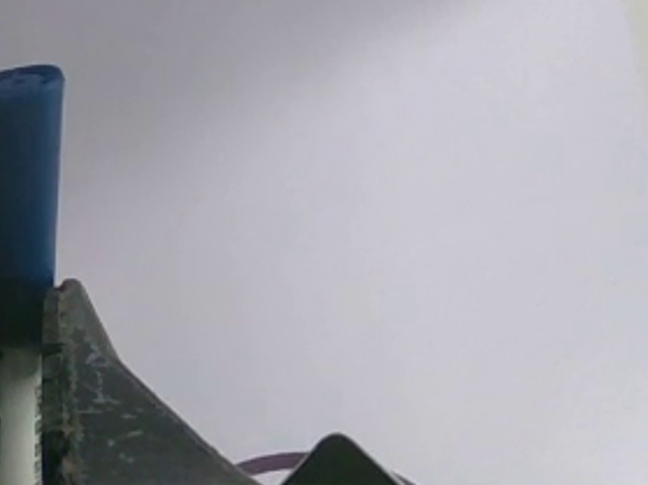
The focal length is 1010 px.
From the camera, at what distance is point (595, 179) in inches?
36.81

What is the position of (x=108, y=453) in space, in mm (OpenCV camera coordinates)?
(-18, 17, 81)

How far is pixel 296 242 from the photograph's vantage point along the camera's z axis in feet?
2.826

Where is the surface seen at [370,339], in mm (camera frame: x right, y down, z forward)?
(33, 80, 878)

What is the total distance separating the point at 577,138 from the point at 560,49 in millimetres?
77

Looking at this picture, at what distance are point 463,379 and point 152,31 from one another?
0.391 m

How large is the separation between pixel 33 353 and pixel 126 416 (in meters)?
0.019

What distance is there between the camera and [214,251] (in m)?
0.842

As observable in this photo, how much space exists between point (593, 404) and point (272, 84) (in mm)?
381

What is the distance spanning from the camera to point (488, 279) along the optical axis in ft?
2.980

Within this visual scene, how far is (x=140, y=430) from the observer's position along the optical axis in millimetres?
87

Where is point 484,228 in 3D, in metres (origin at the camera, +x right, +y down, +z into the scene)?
(0.127, -0.013, 0.908)

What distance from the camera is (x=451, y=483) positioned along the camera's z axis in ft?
2.942

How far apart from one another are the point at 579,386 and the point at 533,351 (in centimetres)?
4.9

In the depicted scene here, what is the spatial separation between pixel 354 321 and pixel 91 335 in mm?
766

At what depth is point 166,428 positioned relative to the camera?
0.291ft

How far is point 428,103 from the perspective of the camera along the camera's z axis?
0.897 metres

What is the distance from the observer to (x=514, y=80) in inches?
36.10
